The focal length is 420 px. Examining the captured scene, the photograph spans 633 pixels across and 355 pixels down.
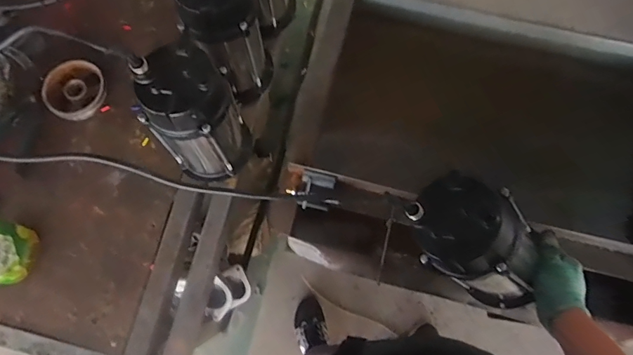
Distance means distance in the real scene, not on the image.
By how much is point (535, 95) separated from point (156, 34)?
2.850ft

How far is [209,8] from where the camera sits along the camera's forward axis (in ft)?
1.830

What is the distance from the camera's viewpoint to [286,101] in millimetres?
1719

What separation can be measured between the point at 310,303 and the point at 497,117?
88.4 cm

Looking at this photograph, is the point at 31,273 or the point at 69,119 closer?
the point at 31,273

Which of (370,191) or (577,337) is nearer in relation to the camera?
(577,337)

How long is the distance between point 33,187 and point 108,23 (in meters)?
0.377

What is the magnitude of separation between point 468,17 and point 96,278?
899mm

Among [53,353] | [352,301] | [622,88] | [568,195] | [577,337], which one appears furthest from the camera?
[352,301]

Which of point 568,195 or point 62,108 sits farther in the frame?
point 568,195

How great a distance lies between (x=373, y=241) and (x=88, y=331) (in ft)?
1.882

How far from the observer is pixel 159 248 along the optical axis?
0.733 meters

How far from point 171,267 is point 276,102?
1109 millimetres

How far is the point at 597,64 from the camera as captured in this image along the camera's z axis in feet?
2.987

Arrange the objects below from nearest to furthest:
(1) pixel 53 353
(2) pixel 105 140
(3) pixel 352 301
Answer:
(1) pixel 53 353 → (2) pixel 105 140 → (3) pixel 352 301

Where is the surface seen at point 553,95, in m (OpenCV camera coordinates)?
(0.540, -0.191, 0.971)

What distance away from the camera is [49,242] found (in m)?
0.736

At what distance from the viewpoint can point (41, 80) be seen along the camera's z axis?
0.813 m

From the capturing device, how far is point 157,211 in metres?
0.749

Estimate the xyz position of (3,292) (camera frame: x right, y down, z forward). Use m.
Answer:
(-0.547, 0.200, 0.715)

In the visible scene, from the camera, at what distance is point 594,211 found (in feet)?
3.407

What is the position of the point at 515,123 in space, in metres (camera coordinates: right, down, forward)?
(0.481, -0.135, 1.032)

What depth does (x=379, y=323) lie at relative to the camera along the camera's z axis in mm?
1489
